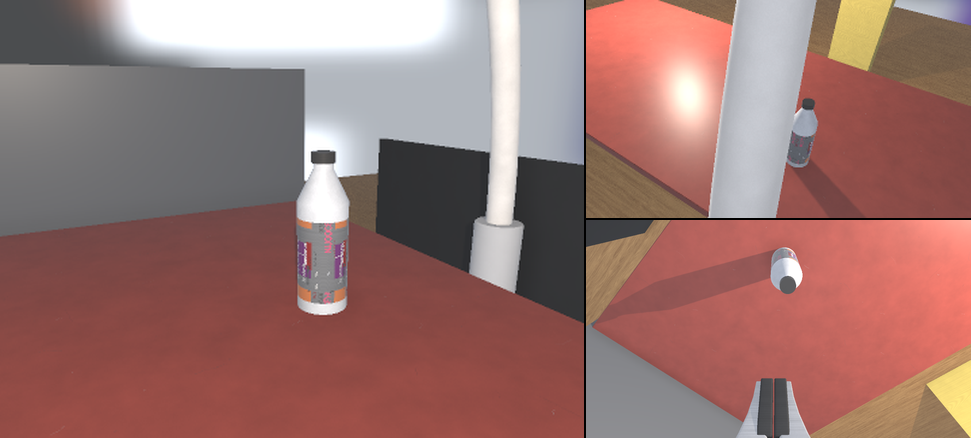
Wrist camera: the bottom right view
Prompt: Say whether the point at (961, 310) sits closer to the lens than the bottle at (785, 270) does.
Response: No

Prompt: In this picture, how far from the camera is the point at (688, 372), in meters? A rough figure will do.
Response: ~0.75 meters

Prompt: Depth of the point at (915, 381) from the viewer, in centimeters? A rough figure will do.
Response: ~184 centimeters

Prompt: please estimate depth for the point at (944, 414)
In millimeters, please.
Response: ~2059 millimeters

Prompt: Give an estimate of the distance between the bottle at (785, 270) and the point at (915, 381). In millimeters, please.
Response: ~1899 millimeters

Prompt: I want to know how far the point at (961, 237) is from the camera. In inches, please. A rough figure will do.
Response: ~22 inches

